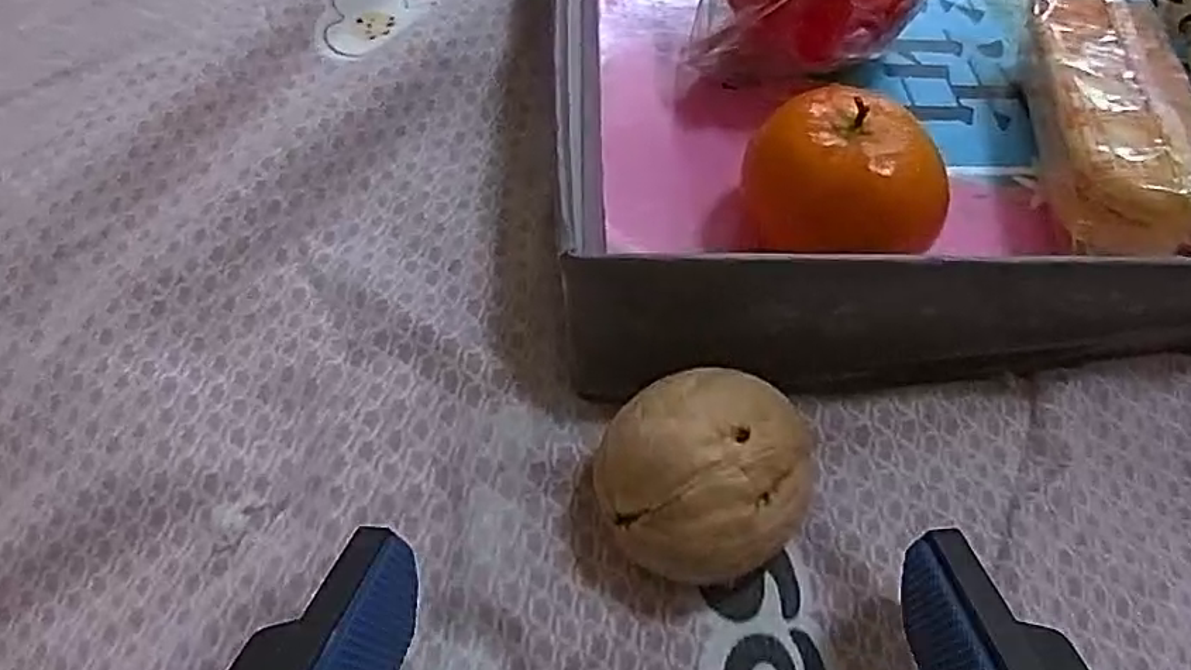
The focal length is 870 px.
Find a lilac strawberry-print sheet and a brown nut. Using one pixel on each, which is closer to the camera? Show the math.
Lilac strawberry-print sheet: at (105, 247), depth ~ 15.3 cm
Brown nut: at (708, 464), depth ~ 12.2 cm
Comparison: 12.2 < 15.3
Closer to the camera: brown nut
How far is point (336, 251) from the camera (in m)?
0.161
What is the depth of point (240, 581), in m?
0.121
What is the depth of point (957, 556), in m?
0.108
